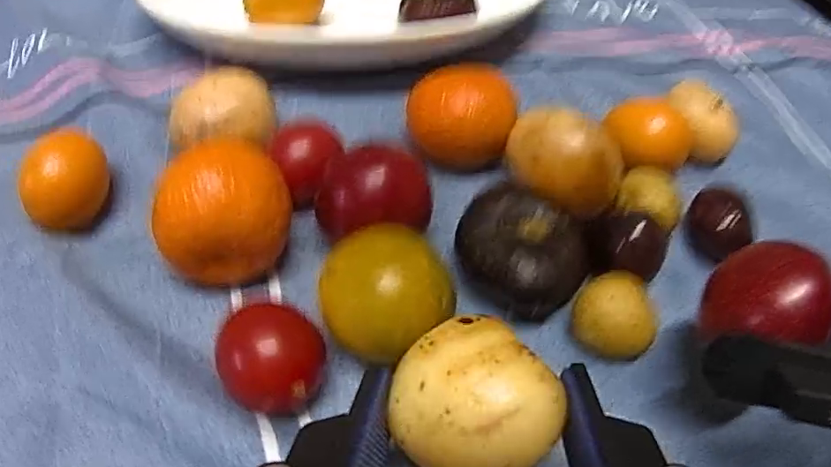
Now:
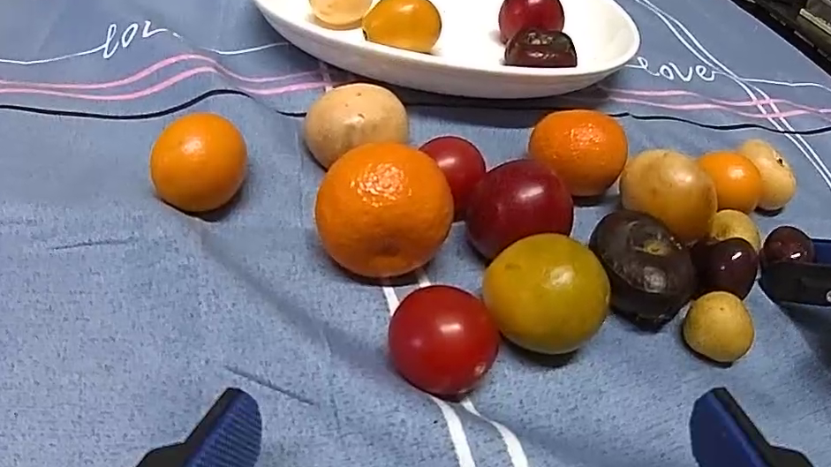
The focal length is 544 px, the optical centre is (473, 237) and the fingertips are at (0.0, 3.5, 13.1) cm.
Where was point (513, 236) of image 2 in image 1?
[354, 228]
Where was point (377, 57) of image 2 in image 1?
[245, 40]
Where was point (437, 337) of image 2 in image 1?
[254, 354]
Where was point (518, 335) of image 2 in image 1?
[349, 345]
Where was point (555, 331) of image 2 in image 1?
[379, 342]
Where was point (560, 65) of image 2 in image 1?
[456, 21]
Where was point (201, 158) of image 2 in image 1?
[59, 177]
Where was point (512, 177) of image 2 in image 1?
[358, 162]
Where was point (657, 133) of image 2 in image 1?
[576, 83]
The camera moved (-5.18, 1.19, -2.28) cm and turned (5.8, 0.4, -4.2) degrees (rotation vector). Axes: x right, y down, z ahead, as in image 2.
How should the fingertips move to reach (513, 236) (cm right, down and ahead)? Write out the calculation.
Match in image 1: (354, 228)
Lens distortion: small
Corrected for the turn = (354, 228) rotated by (-5.8, -0.4, 4.2) degrees = (349, 274)
Shift in x = 349 - 513 = -164 px
Pixels from centre = 349 - 473 = -124 px
Depth = (focal length * move right - pixels from centre * move ahead) / shift = (544 * (-5.18) - (-124) * (-2.28)) / (-164) = (-2817.92 - 282.72) / (-164) = -3100.64 / (-164) = 18.9 cm
Right of the camera = (x - centre x) * depth / focal length = (513 - 473) * 18.9 / 544 = 1.4 cm
Down from the camera = (y - centre y) * depth / focal length = (236 - 237) * 18.9 / 544 = 0.0 cm
From the fingertips = (right, down, depth) - fingertips = (1.4, 0.0, 18.9) - (0.0, 3.5, 13.1) = (1.4, -3.5, 5.8) cm
Between the fingers? no
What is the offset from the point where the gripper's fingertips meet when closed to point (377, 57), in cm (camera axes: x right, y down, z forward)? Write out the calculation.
Match in image 1: (245, 40)
Lens distortion: too large to triangulate
Estimated depth ~ 23.9 cm
Right of the camera ~ -4.4 cm
Down from the camera ~ -8.3 cm
From the fingertips = (right, down, depth) - fingertips = (-4.4, -8.3, 23.9) - (0.0, 3.5, 13.1) = (-4.4, -11.8, 10.8) cm
Between the fingers? no
